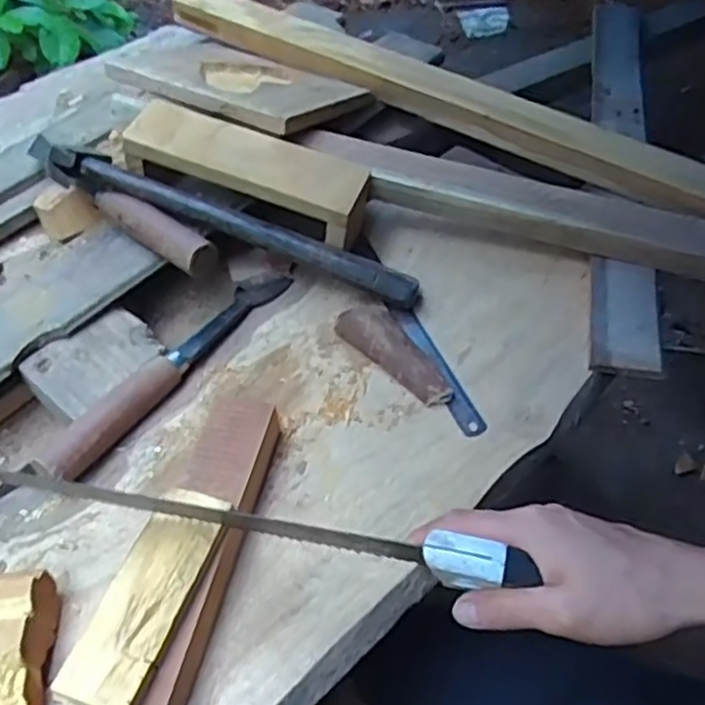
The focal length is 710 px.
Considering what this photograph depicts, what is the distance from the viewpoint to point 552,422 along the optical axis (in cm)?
53.1

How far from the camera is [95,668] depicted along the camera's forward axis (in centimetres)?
38.5

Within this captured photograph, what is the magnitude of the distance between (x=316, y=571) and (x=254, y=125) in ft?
1.26

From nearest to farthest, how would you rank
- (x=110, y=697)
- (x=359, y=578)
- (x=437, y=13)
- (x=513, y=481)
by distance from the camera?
(x=110, y=697) → (x=359, y=578) → (x=513, y=481) → (x=437, y=13)

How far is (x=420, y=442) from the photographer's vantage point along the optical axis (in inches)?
20.69

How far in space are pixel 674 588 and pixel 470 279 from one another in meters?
0.34

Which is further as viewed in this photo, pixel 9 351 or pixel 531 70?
pixel 531 70

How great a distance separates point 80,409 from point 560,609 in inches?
14.79

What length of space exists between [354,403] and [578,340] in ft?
0.63

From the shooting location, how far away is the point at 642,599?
0.34 metres

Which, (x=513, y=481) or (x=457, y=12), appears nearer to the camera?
(x=513, y=481)

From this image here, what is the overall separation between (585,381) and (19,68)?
2.14 metres

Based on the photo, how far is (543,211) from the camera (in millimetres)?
603

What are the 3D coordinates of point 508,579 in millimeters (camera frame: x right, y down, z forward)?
(79, 114, 361)

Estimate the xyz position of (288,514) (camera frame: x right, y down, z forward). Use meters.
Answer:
(-0.044, 0.112, 0.493)

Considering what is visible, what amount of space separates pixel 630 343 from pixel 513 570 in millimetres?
263

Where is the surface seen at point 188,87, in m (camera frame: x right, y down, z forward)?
(-0.151, -0.242, 0.655)

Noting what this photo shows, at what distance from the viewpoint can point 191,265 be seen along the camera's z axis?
56.8cm

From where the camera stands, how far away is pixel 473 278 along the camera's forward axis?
0.63m

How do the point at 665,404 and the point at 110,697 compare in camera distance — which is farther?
the point at 665,404

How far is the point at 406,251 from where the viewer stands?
25.86 inches

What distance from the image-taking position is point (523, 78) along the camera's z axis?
0.82 m

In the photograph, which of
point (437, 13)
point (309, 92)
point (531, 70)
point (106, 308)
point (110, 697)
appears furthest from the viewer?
point (437, 13)
